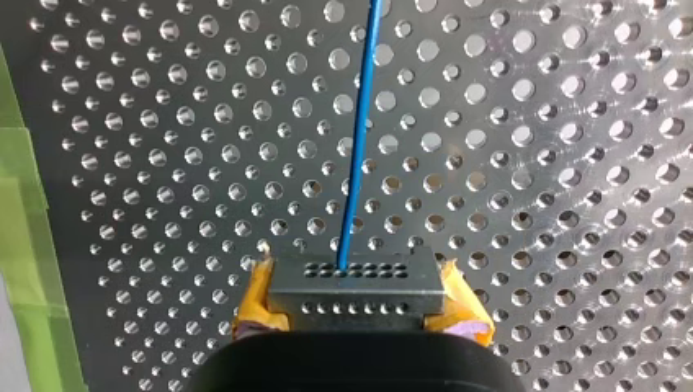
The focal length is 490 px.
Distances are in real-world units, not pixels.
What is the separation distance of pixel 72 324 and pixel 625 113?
319 millimetres

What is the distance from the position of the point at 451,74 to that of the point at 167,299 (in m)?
0.197

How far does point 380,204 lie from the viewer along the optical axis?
24.3 centimetres

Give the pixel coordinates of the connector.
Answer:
(357, 276)

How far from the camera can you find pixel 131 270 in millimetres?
280

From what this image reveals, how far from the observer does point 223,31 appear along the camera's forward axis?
22.9 cm

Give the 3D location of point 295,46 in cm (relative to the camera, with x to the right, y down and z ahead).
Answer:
(-2.5, -7.5, 22.6)

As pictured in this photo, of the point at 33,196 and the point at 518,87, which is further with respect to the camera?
the point at 33,196

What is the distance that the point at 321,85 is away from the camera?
23.2 cm

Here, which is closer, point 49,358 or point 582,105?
point 582,105

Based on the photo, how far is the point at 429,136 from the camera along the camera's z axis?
229mm

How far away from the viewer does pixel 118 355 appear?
301mm

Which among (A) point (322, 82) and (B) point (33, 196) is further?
(B) point (33, 196)

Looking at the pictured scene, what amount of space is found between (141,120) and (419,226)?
5.91 inches

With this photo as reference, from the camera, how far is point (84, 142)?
26.0 centimetres

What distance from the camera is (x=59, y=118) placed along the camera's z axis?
25.8 cm

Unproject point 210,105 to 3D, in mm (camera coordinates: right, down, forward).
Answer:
(-68, -51, 242)

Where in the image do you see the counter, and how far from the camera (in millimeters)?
(530, 164), 224 millimeters

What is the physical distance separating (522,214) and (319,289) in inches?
6.03
